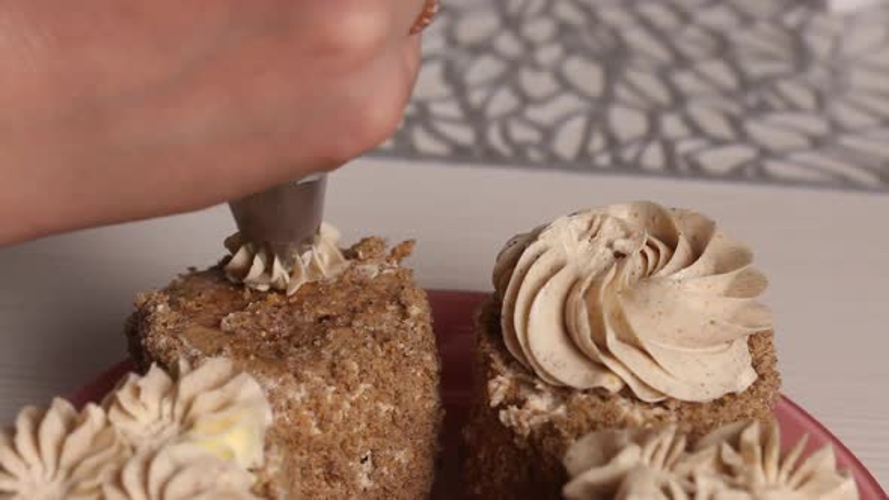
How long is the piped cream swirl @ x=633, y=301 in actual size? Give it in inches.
around 2.1 inches
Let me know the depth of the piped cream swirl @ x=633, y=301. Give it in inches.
around 13.4 inches
